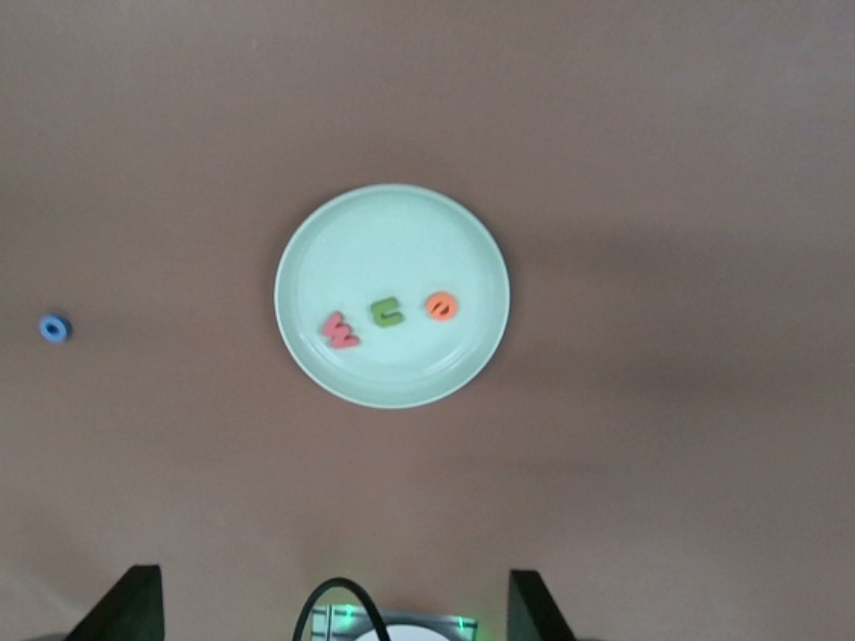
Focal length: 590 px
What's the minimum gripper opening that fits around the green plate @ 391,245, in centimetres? Maybe 20 centimetres.
